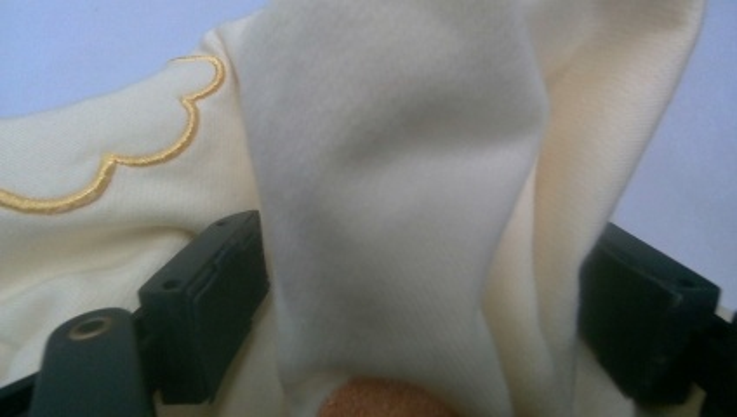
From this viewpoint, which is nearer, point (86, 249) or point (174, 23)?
point (86, 249)

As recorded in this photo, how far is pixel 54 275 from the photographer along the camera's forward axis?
0.071 metres

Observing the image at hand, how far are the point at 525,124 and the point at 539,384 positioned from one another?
0.044 meters

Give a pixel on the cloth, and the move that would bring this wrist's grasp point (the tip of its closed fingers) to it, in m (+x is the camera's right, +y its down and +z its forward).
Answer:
(391,216), offset (-0.007, -0.007, -0.066)

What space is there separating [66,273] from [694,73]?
299 millimetres

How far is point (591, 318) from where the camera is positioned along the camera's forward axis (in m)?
0.075

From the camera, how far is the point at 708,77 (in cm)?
21.7

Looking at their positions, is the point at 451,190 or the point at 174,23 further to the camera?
the point at 174,23

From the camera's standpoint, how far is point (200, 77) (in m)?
0.092

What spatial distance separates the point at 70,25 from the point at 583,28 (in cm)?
19.8

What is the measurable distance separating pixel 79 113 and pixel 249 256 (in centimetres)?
4.9

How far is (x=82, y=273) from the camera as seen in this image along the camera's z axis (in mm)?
71

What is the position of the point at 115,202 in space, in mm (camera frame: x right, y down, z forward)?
(-49, -1, 73)

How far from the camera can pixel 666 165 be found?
6.93 inches

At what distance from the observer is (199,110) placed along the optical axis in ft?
0.282

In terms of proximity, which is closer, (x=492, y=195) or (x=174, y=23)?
(x=492, y=195)

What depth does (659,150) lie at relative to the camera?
0.593 feet

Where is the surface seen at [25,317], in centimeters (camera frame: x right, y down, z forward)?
(-6.1, 1.9, 6.7)
